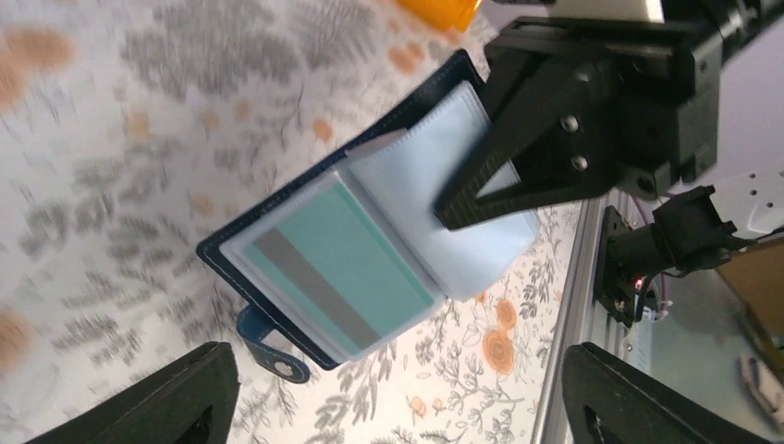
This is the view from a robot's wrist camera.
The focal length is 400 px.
the credit cards at <337, 268> lateral offset from jaws = Left 2.9 cm
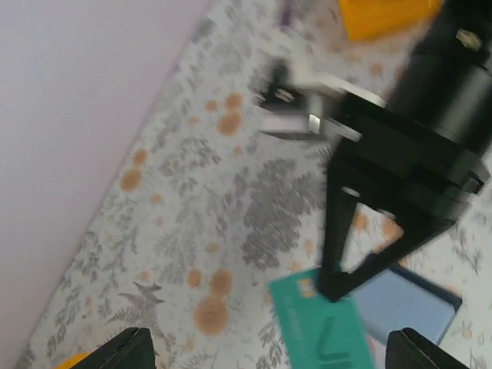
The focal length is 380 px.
the teal credit card lateral offset from jaws = Right 3.7 cm
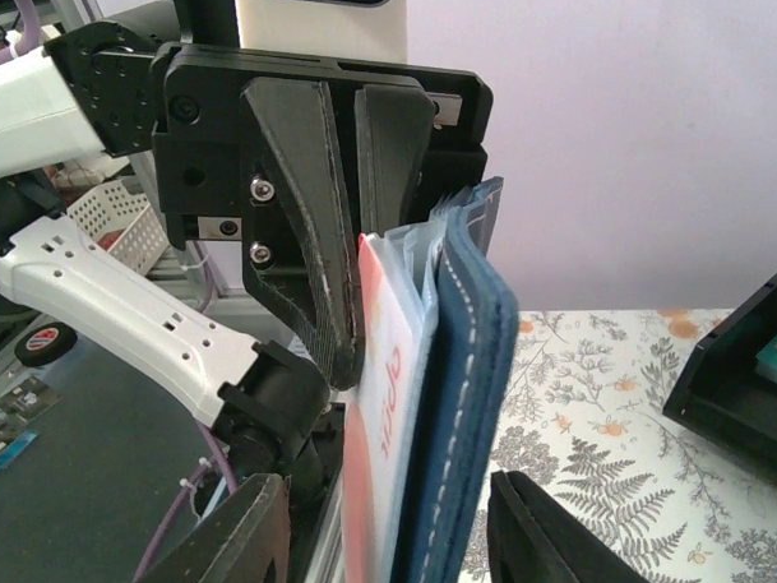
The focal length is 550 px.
the black plastic bin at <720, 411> lateral offset from jaws = Right 25.9 cm
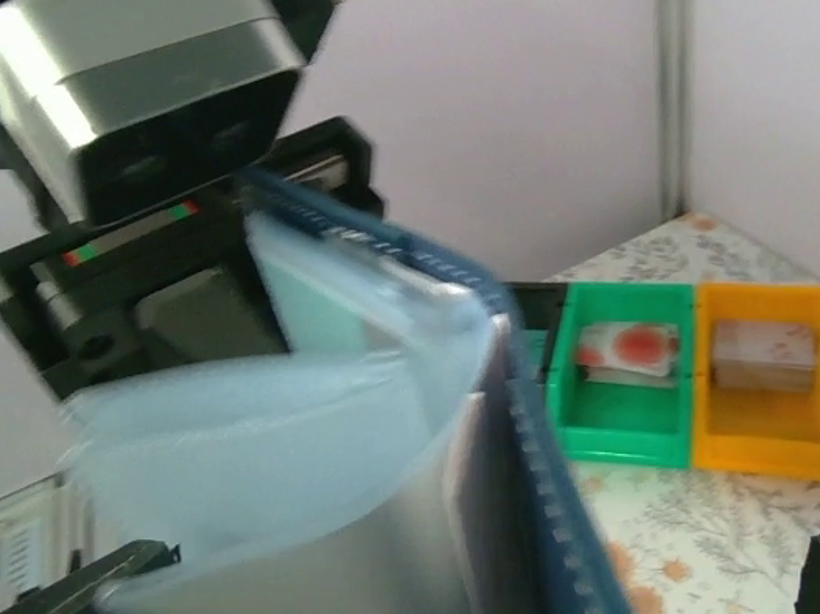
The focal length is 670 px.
the card holder at <570, 519> lateral offset from jaws = Right 0.8 cm
